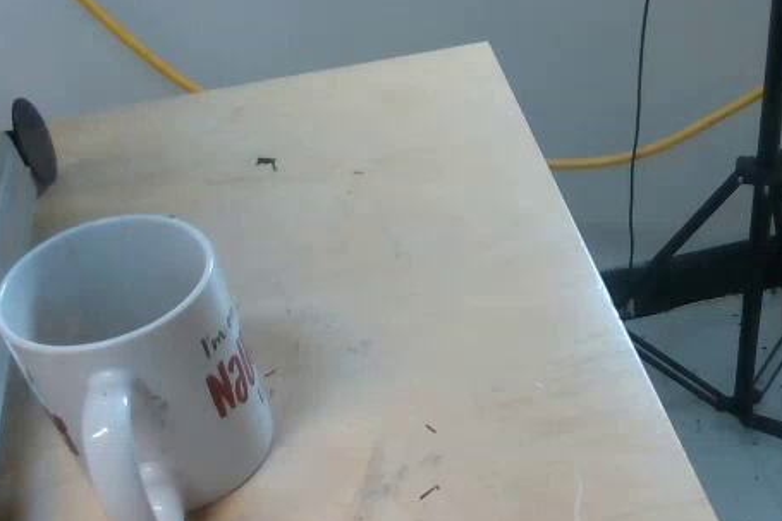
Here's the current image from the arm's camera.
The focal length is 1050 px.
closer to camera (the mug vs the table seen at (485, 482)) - the mug
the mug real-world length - 12 cm
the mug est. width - 8 cm
